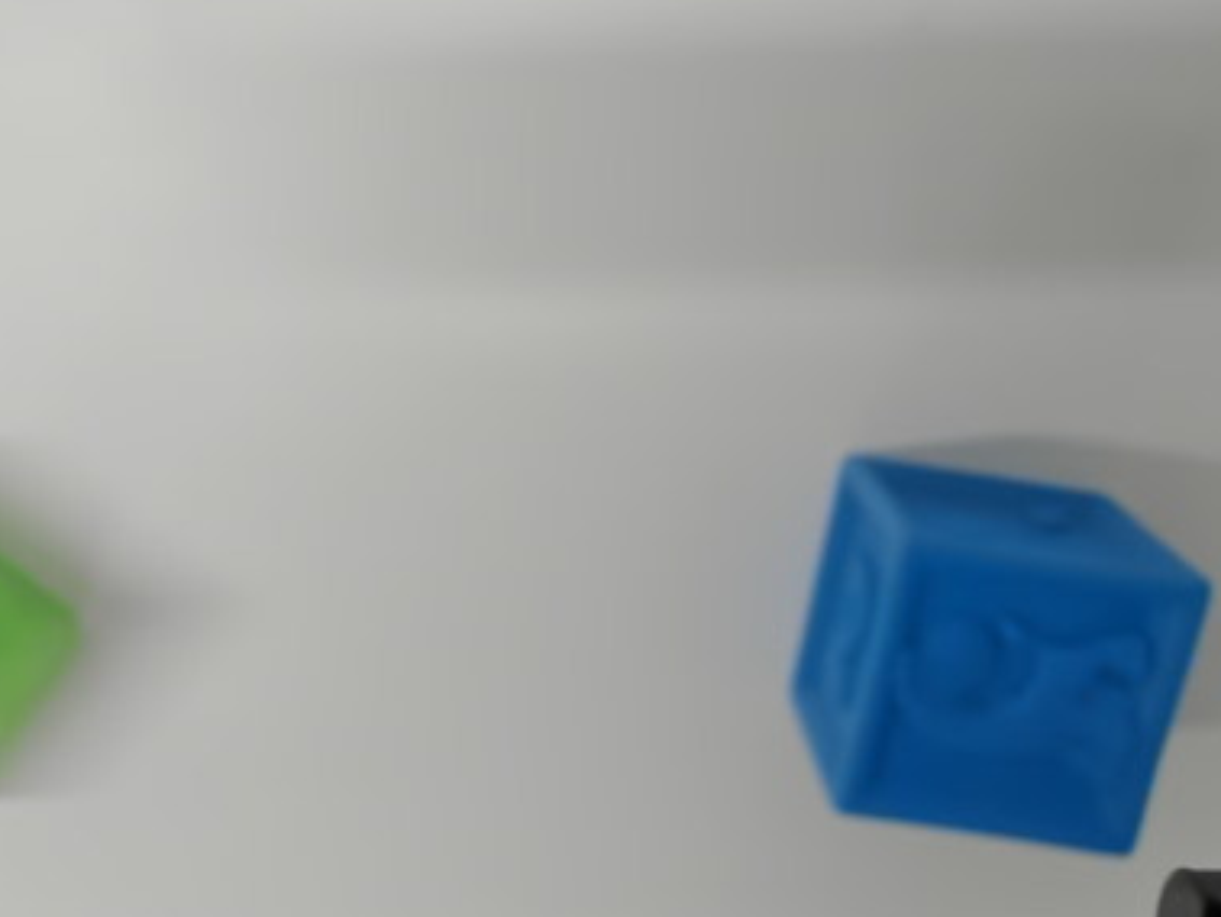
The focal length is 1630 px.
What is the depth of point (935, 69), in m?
0.306
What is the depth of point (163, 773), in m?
0.345
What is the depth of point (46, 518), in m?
0.330
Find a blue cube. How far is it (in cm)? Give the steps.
Position in the image: (999, 647)
Endpoints: (810, 625), (1180, 685)
Span in the image = √((1180 - 810)² + (685 - 625)²) = 375 px
Physical span ≈ 7.0 cm
Distance = focal length · physical span / span in the image = 1630 · 7.0 / 375 = 30.4 cm
